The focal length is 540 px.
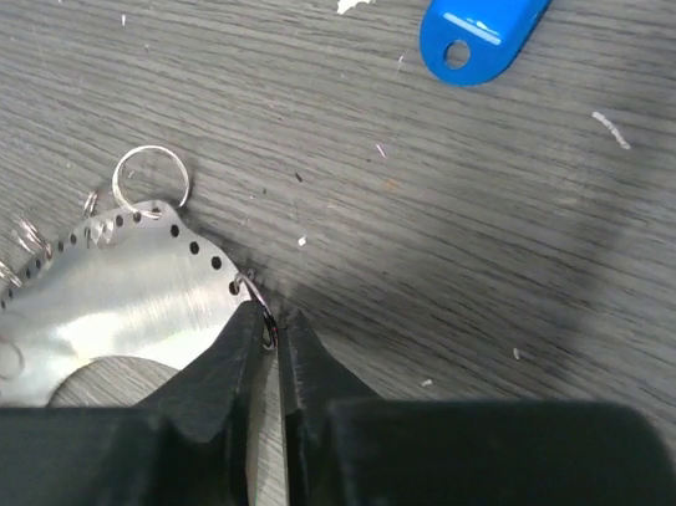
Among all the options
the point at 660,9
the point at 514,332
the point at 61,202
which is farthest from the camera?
the point at 61,202

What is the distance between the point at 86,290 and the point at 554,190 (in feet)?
0.516

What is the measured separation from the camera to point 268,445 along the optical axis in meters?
0.167

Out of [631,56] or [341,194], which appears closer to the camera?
[631,56]

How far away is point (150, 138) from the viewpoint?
0.559 feet

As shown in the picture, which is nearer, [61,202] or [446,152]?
[446,152]

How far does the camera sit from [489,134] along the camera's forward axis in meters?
0.123

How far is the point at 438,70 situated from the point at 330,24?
0.032 metres

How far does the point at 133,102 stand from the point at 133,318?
73mm

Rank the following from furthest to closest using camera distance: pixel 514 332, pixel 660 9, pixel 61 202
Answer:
pixel 61 202 → pixel 514 332 → pixel 660 9

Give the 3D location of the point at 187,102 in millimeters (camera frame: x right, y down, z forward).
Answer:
(-46, -46, 161)

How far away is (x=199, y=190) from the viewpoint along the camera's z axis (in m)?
0.164

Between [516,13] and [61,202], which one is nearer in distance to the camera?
[516,13]

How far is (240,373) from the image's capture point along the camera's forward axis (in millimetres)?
94

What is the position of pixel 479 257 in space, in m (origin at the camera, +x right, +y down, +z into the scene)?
(0.032, 0.001, 0.128)

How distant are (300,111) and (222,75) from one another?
0.029 meters

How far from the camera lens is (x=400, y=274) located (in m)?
0.138

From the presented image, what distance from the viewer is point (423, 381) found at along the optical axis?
0.139 m

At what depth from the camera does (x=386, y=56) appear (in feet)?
0.428

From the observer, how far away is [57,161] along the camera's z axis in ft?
0.637

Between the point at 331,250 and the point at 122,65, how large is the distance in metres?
0.096

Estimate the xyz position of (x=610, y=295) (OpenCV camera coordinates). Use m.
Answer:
(0.056, 0.009, 0.117)

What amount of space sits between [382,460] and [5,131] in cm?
23.1
